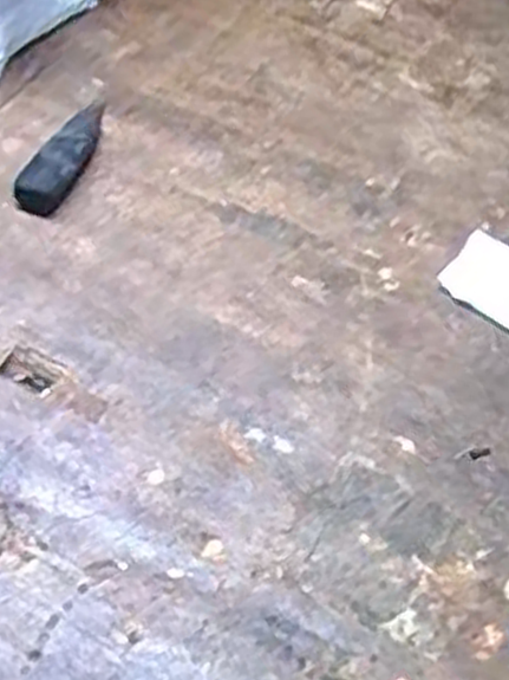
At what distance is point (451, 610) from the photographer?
45.4 centimetres

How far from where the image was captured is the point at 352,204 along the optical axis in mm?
633

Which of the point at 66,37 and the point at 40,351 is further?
the point at 66,37

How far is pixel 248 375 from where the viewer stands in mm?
528

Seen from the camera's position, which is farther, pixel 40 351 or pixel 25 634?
pixel 40 351

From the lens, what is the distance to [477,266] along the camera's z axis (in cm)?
60.7

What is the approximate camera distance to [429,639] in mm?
443

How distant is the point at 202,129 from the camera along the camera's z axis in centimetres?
66.8

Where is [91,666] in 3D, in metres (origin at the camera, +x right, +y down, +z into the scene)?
(-0.073, 0.146, 0.410)

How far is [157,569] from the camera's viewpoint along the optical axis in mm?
446

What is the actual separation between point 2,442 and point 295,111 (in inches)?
13.38

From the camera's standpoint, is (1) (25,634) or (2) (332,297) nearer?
(1) (25,634)

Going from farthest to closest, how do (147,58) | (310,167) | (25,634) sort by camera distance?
(147,58) > (310,167) > (25,634)

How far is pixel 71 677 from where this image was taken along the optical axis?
40.7 centimetres

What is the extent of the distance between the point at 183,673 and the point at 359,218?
1.072 ft

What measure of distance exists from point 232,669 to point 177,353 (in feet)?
0.607

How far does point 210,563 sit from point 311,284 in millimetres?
201

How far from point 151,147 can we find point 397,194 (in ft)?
0.560

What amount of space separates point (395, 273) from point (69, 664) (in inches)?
12.43

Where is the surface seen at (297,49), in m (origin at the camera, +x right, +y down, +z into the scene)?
(0.032, -0.225, 0.740)

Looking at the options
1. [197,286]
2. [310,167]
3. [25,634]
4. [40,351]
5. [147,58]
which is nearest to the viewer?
[25,634]

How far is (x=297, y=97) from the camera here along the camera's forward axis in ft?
2.279

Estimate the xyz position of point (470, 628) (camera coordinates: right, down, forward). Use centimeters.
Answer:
(10.3, 13.8, 44.9)
